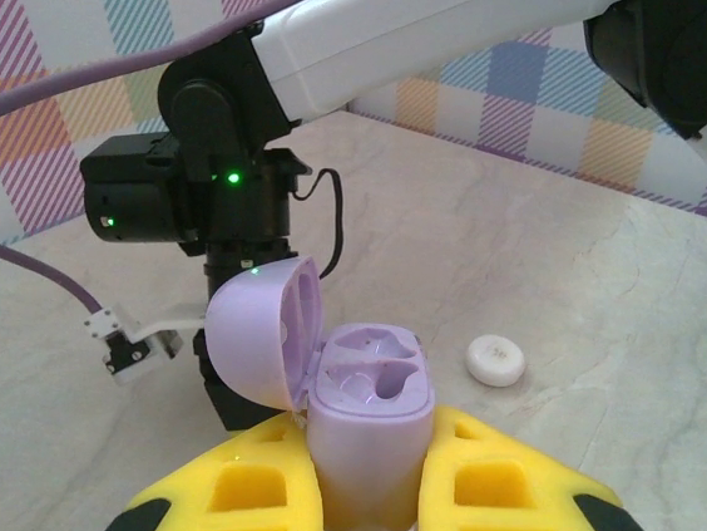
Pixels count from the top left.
Q: Is the purple charging case near column 370, row 411 less than 180 mm from the camera?
1. No
2. Yes
A: 2. Yes
Q: depth of point column 673, row 481
1. 775 mm
2. 339 mm
3. 225 mm
4. 513 mm
A: 2. 339 mm
Q: For this image, is point column 386, row 441 less than 52 mm away from the camera?
1. Yes
2. No
A: 2. No
